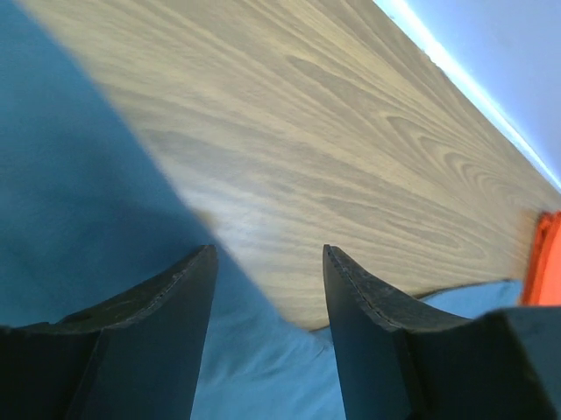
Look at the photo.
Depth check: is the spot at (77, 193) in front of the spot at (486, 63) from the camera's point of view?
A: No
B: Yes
B
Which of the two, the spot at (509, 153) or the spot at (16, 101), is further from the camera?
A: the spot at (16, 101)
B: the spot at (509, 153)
B
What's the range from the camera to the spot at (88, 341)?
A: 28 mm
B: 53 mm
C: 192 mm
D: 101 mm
B
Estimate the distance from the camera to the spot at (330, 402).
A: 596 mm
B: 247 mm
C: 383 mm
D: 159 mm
B
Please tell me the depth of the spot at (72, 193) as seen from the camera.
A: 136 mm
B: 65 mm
A
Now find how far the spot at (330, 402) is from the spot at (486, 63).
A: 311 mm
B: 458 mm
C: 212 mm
A
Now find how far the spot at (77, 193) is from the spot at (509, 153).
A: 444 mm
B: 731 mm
A
